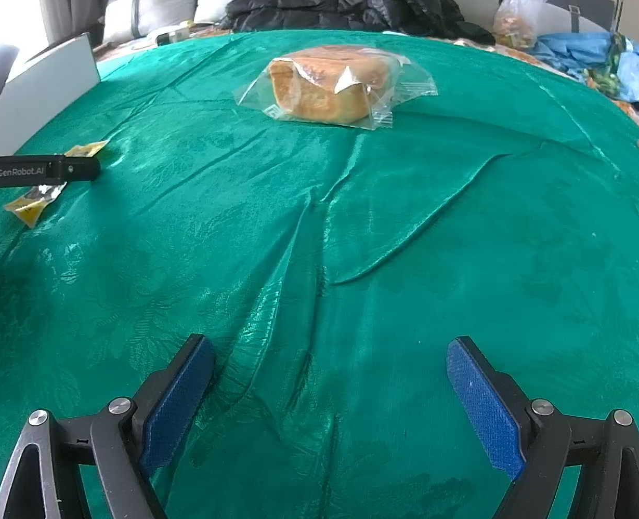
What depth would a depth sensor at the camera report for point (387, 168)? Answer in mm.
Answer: 184
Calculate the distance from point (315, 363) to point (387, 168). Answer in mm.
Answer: 123
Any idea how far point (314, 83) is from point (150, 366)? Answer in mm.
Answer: 193
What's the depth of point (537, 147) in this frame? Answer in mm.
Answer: 209
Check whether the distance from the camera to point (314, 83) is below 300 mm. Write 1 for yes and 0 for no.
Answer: 1
